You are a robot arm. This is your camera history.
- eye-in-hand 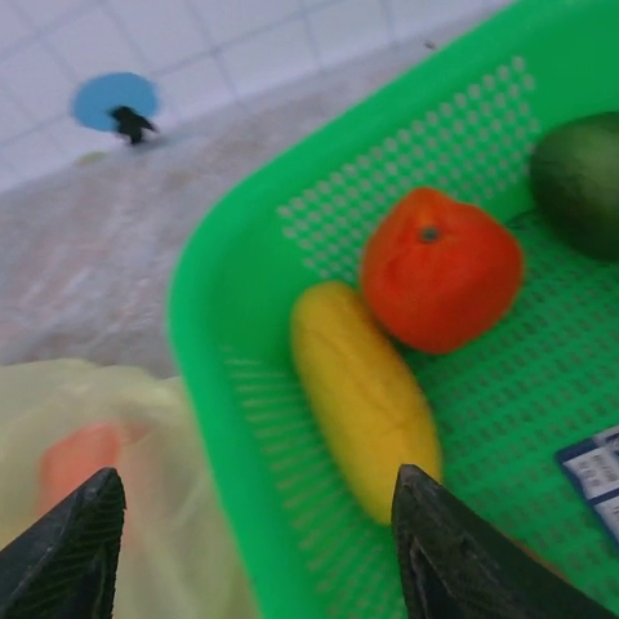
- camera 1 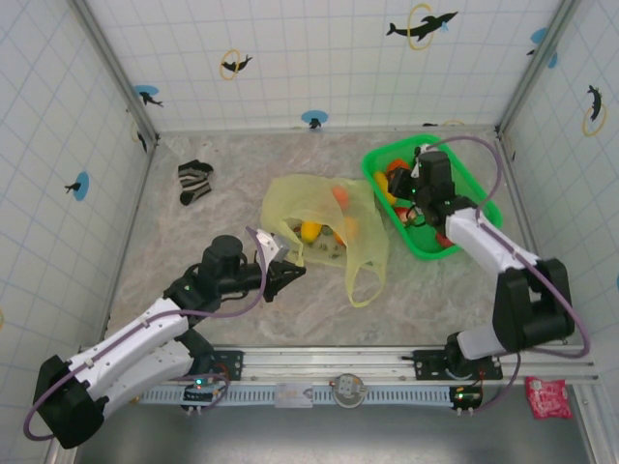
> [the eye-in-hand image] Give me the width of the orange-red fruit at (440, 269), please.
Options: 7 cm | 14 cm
7 cm
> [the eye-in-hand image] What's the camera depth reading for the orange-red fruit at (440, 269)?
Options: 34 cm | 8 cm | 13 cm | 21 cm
21 cm
